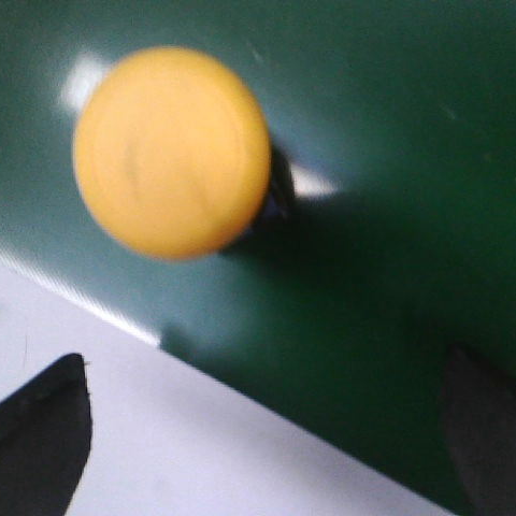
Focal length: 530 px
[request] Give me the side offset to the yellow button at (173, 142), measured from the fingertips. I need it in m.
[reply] left 0.019 m
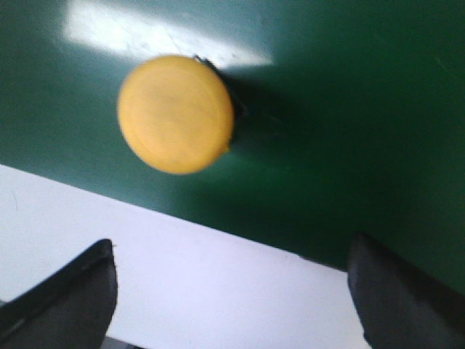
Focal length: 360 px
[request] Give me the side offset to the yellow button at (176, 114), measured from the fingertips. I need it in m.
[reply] left 0.020 m
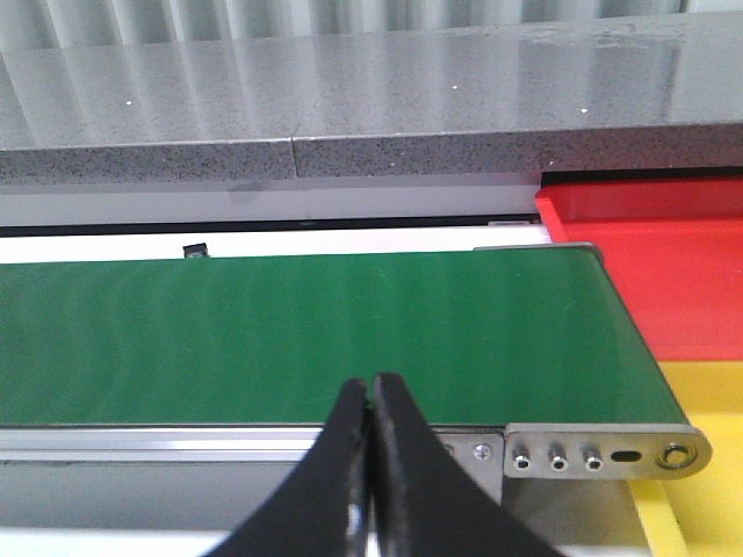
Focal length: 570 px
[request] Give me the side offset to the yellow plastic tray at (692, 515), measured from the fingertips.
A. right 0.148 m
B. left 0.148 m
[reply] A
